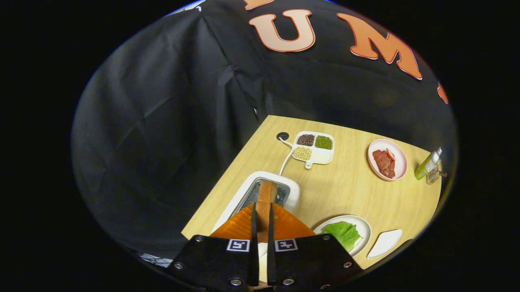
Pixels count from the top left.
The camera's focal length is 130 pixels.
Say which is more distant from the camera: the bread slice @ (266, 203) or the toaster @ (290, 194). the toaster
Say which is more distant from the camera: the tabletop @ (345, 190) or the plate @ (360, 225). the tabletop
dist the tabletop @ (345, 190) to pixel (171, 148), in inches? 33.7 in
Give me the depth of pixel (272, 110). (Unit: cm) 93.8 cm
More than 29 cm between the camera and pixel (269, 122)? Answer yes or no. yes
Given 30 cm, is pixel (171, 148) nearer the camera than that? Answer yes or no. no
